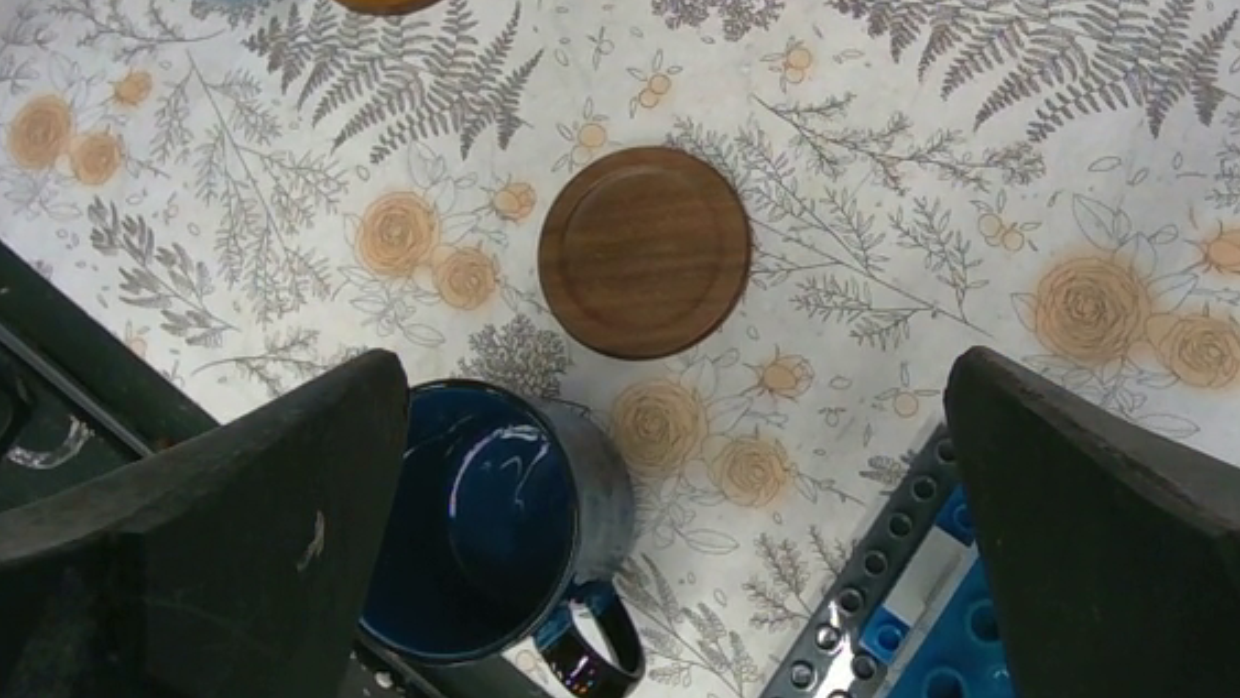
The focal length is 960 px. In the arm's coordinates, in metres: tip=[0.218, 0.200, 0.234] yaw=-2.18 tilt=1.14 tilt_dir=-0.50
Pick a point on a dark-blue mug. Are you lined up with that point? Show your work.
Dark-blue mug: at (487, 516)
Where the gripper would land if lowered straight down: (817, 445)
Offset right in the picture ≈ -0.129 m
Offset up in the picture ≈ -0.027 m
Picture right, in the arm's axes = (cos(yaw), sin(yaw)) = (cos(-2.18), sin(-2.18)) = (-0.572, -0.820)
Picture up, in the arm's axes = (-sin(yaw), cos(yaw)) = (0.820, -0.572)
Move = offset right × picture right + offset up × picture up = -0.129 × (-0.572, -0.820) + (-0.027) × (0.820, -0.572) = (0.052, 0.121) m
Goal = tip + move = (0.218, 0.200) + (0.052, 0.121) = (0.270, 0.321) m
Length of the move = √(0.052² + 0.121²) = 0.132 m
Lined up (within 0.02 m)? 0.132 ≥ 0.02, so no
